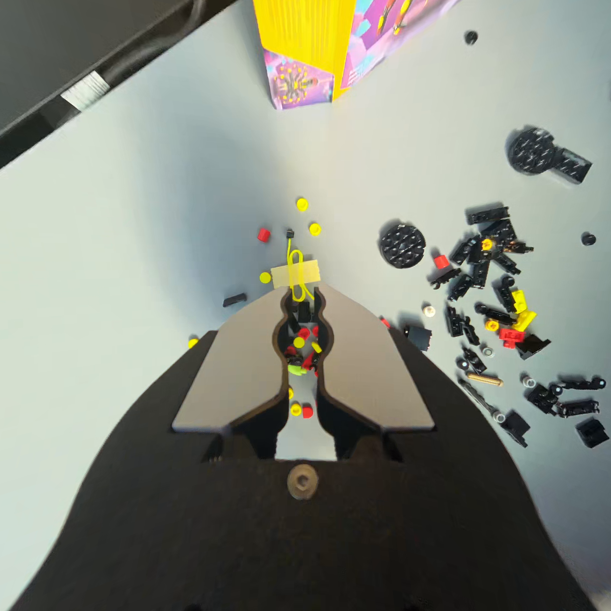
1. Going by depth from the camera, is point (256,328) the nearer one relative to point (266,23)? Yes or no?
Yes.
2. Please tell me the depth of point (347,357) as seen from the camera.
~8.3 centimeters.
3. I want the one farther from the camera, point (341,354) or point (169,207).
Point (169,207).
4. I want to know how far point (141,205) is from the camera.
~18.6 centimeters.
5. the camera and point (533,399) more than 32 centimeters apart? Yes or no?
No.
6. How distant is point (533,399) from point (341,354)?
~20.0 centimeters.
